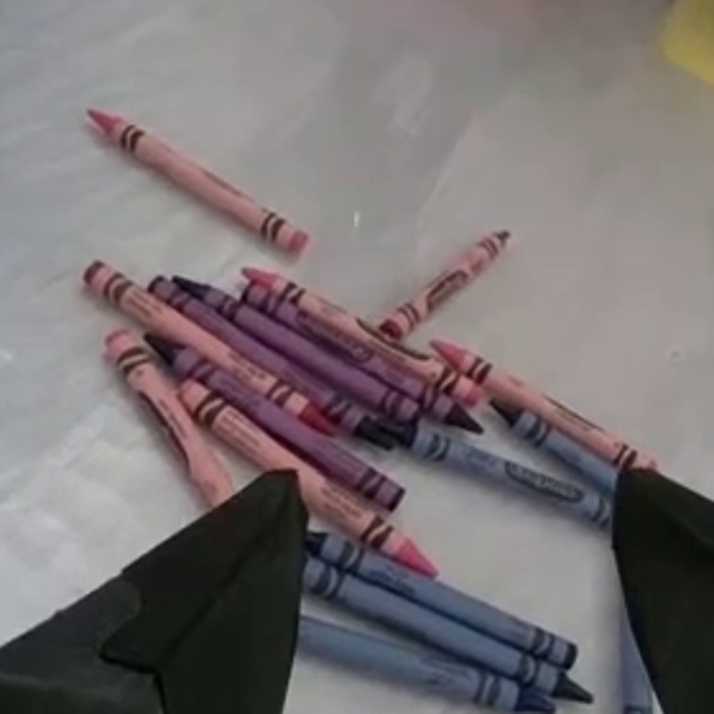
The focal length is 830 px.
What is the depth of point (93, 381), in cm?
24.3
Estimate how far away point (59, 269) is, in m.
0.26
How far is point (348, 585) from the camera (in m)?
0.22
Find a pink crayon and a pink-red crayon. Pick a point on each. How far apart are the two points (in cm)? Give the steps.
Pink crayon: at (197, 179), depth ≈ 30.2 cm
Pink-red crayon: at (105, 281), depth ≈ 25.9 cm
Difference across the image ≈ 4.6 cm
Depth difference = 30.2 − 25.9 = 4.3 cm
Total distance = √(difference across the image² + depth difference²) = √(4.6² + 4.3²) = 6.3 cm
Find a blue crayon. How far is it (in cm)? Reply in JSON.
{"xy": [332, 549], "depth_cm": 22.4}
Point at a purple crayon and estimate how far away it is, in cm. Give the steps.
Pixel: (309, 444)
Edges: (145, 335), (397, 504)
Size in pixels = √((397 − 145)² + (504 − 335)²) = 303 px
Actual size ≈ 9.5 cm
Distance from the camera = focal length × actual size ÷ size in pixels = 830 × 9.5 ÷ 303 = 26.0 cm
